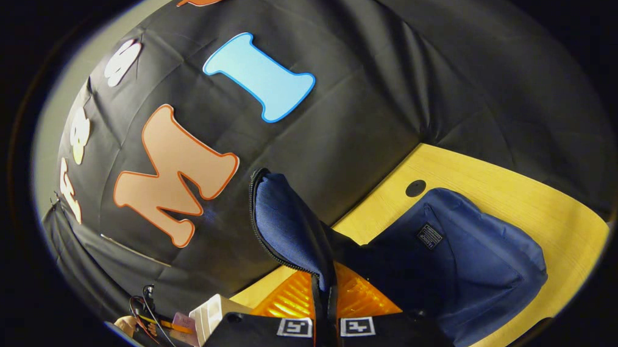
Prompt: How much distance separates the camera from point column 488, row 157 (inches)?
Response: I'd say 18.5 inches.

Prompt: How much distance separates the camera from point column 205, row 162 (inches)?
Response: I'd say 17.7 inches.

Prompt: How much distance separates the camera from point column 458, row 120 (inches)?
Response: I'd say 19.2 inches.

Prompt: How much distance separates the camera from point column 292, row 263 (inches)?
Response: I'd say 4.5 inches.

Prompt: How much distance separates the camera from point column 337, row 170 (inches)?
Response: I'd say 20.8 inches.

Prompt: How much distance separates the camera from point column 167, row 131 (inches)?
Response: I'd say 16.0 inches.

